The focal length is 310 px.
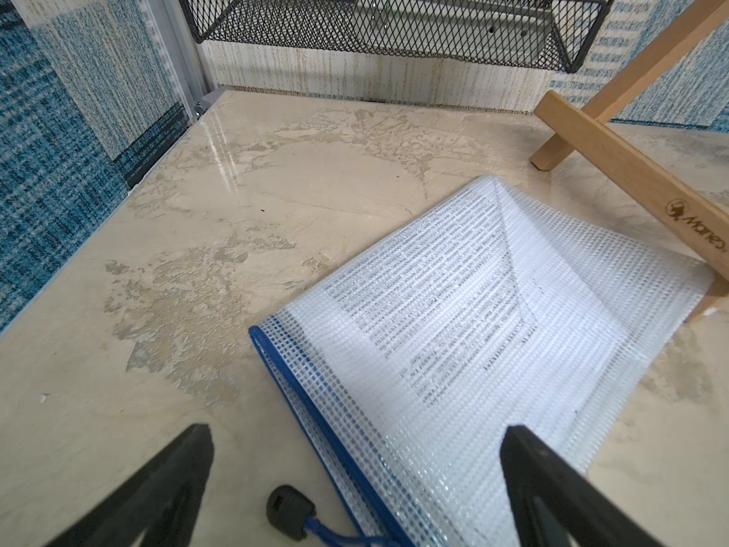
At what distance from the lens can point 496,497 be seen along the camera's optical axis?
0.456ft

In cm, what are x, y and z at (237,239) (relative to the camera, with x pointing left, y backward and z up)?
(9.8, -23.3, 2.5)

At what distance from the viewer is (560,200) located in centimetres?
26.7

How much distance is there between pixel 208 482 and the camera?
14.3 cm

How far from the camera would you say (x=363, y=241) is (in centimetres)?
23.4

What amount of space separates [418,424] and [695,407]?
153 mm

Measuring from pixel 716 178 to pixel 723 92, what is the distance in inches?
5.40

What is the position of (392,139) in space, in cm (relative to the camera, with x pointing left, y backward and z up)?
(-2.9, -32.3, 13.4)

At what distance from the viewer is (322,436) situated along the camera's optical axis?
0.489 ft

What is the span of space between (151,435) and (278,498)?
0.073 meters

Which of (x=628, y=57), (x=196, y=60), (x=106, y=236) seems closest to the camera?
(x=106, y=236)

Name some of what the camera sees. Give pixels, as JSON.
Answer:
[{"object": "clear mesh pouch", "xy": [457, 331]}]

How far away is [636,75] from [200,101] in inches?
17.37

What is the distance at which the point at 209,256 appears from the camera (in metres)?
0.223

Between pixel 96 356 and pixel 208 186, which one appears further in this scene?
pixel 208 186

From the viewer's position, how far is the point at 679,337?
0.192 m

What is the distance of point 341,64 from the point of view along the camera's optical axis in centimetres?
36.9

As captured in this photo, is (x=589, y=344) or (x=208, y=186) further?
(x=208, y=186)
